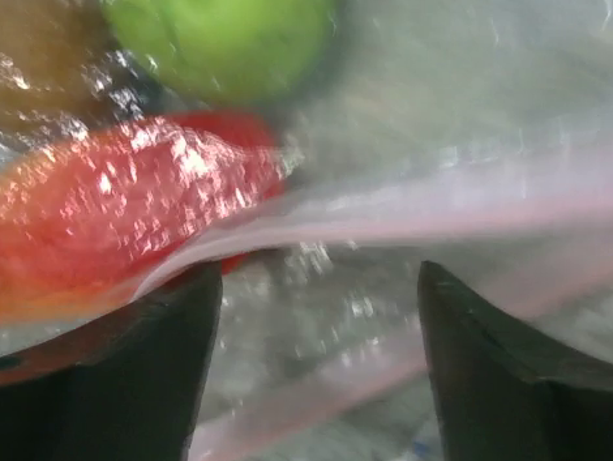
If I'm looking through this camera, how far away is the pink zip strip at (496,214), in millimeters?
approx. 171 mm
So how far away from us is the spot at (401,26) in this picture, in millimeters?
approx. 174 mm
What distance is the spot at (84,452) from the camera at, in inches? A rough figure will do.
approx. 3 in
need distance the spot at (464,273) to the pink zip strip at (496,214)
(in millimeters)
approx. 23 mm
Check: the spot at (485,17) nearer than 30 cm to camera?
yes
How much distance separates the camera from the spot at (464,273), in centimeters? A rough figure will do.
approx. 18 cm
